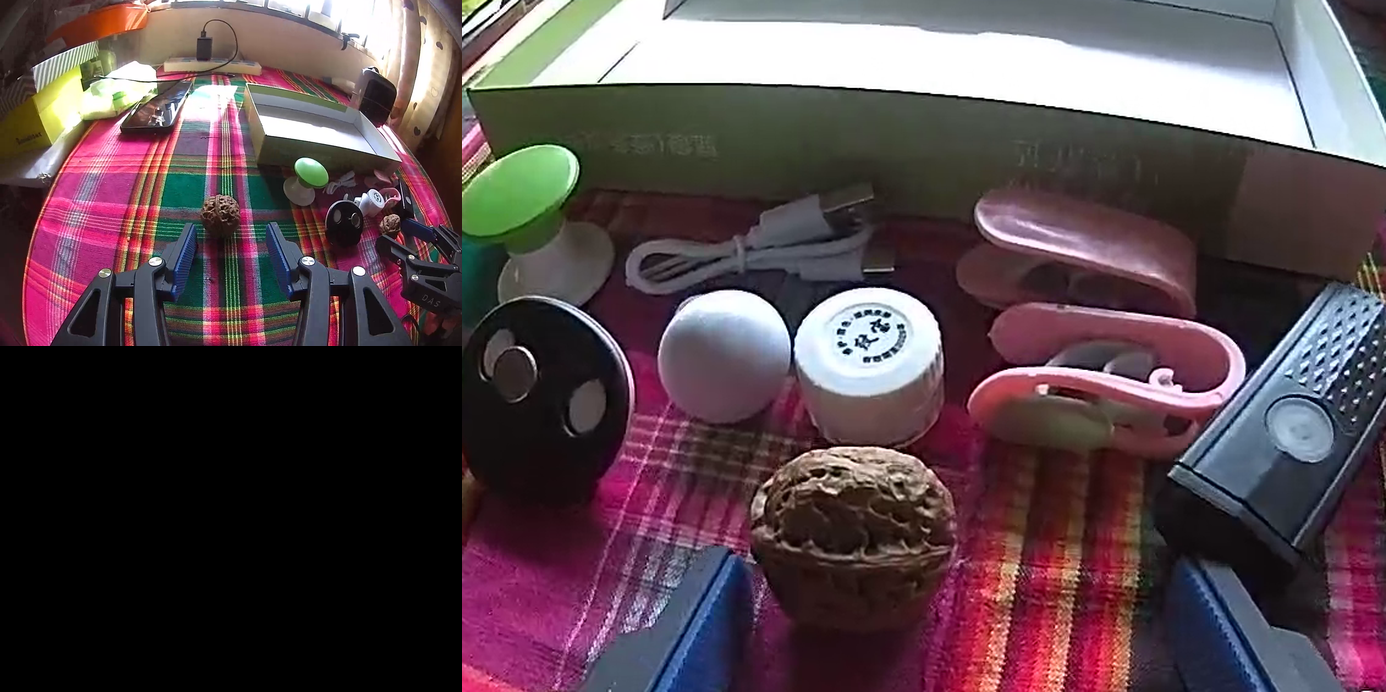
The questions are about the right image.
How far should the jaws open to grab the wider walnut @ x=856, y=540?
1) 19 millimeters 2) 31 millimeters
2
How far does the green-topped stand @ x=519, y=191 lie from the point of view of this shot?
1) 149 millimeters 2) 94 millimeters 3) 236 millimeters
1
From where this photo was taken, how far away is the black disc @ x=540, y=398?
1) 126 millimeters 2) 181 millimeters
1
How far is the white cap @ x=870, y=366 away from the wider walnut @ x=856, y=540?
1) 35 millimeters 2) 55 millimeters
1
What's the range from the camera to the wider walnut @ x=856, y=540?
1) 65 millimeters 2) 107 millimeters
2
